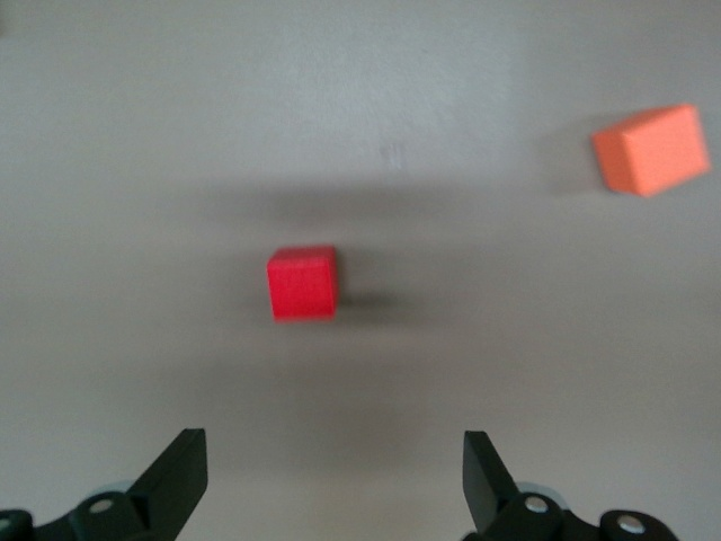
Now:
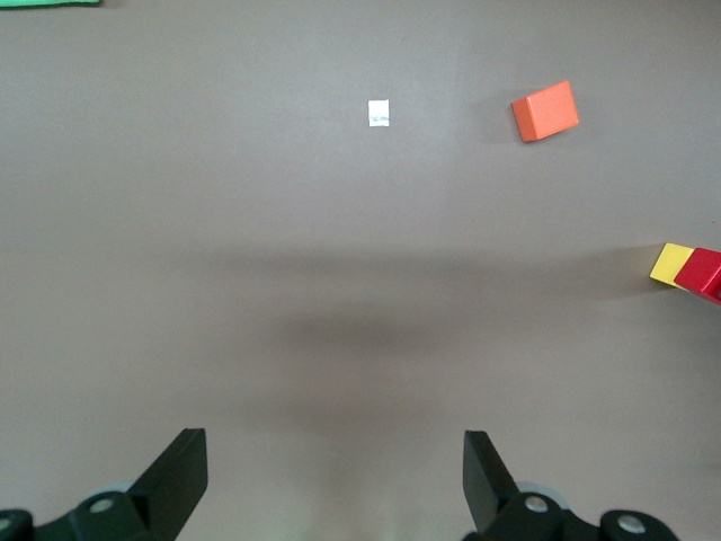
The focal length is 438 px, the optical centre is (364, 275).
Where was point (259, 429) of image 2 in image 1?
out of view
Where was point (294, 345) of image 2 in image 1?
[297, 467]
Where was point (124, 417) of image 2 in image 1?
out of view
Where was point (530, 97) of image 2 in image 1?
[627, 133]
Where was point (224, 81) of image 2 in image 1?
[165, 132]
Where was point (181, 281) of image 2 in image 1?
[141, 398]
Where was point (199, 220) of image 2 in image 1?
[155, 322]
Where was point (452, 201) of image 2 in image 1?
[504, 278]
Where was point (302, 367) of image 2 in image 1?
[310, 492]
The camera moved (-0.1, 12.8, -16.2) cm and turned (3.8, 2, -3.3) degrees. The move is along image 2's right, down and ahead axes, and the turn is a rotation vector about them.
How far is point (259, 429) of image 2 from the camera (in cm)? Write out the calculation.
Match in image 1: out of view, so can't triangulate
Depth ~ 62.7 cm
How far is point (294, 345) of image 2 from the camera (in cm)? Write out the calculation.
Match in image 1: (297, 467)
Lens distortion: small
Without the rotation = (297, 467) rotated by (-3.8, -2, 3.3) degrees = (267, 499)
Shift in y = 499 - 345 = 154 px
Pixels from centre = 499 - 275 = 224 px
Depth = (focal length * move down - pixels from centre * move ahead) / shift = (438 * 12.8 - 224 * (-16.2)) / 154 = (5606.4 - (-3628.8)) / 154 = 9235.2 / 154 = 60.0 cm
